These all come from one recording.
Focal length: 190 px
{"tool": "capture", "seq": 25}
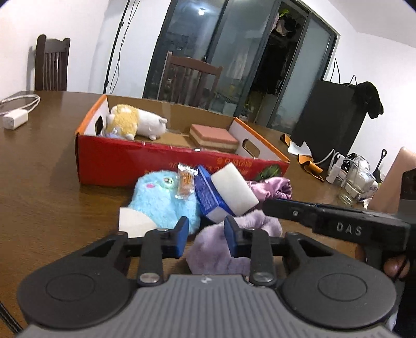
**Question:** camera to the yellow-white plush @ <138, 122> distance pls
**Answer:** The range from the camera to the yellow-white plush @ <138, 122> is 0.350 meters.

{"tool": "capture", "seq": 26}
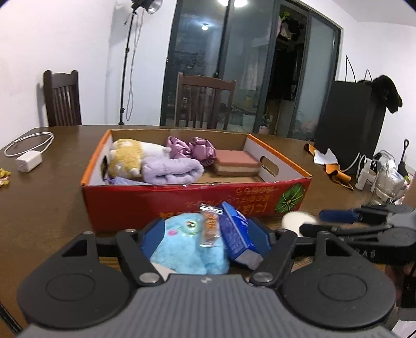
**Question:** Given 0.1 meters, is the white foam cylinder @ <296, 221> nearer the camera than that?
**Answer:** no

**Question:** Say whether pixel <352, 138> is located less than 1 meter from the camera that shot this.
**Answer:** yes

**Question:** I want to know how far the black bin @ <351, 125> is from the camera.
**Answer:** The camera's distance to the black bin @ <351, 125> comes out to 0.540 meters.

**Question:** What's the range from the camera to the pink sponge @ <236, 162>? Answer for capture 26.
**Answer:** In camera coordinates, the pink sponge @ <236, 162> has a depth of 0.396 meters.

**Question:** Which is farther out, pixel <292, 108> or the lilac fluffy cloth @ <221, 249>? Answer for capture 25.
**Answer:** Of pixel <292, 108> and the lilac fluffy cloth @ <221, 249>, the camera is farther from pixel <292, 108>.

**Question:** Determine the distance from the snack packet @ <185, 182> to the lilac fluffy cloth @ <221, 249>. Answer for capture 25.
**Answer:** The snack packet @ <185, 182> and the lilac fluffy cloth @ <221, 249> sit about 0.093 meters from each other.

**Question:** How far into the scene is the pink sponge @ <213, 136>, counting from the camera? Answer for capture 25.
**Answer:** Seen from the camera, the pink sponge @ <213, 136> lies at a depth of 0.419 meters.

